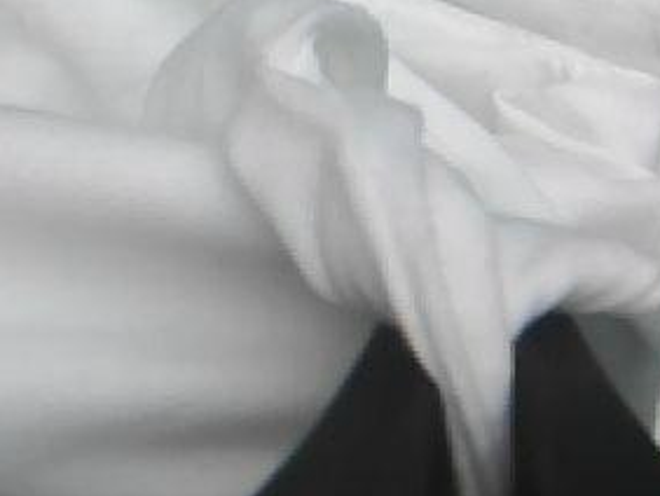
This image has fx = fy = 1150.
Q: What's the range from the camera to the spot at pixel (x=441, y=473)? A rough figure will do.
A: Depth: 10 centimetres.
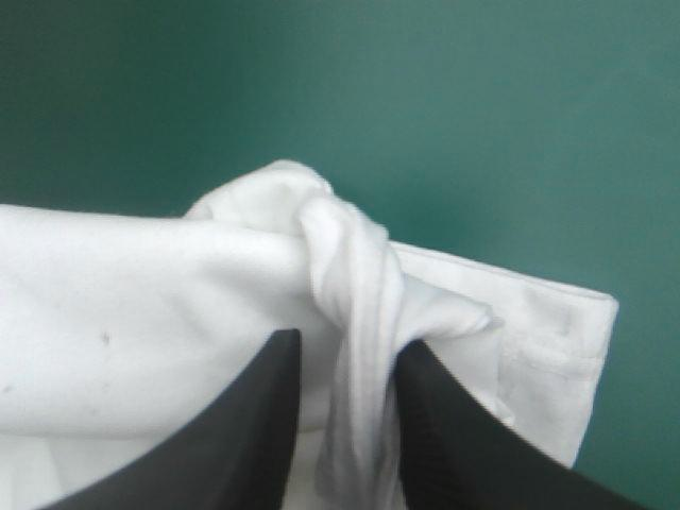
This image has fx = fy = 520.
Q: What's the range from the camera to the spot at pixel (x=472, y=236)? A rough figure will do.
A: Depth: 15 centimetres.
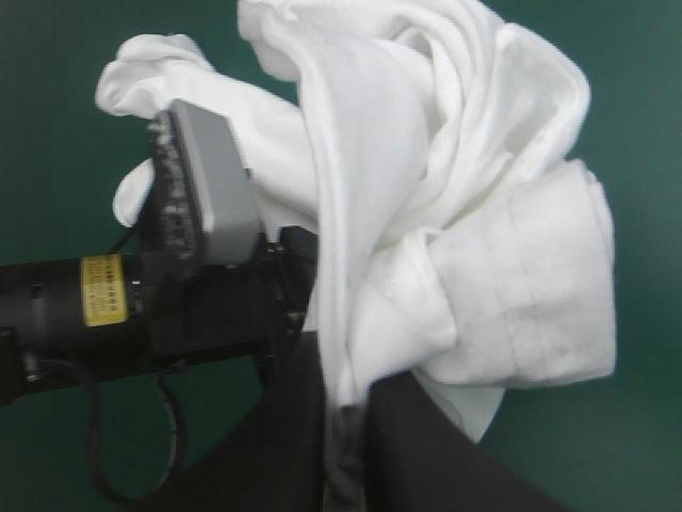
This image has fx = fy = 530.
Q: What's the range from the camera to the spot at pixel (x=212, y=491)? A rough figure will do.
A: Depth: 6 centimetres.
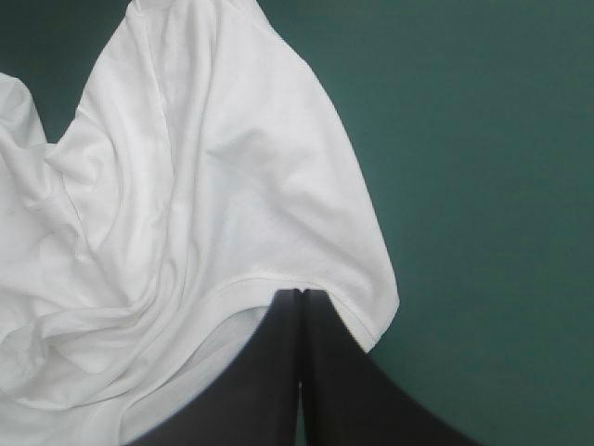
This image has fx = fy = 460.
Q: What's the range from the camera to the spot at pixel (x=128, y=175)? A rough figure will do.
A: Depth: 34 centimetres.
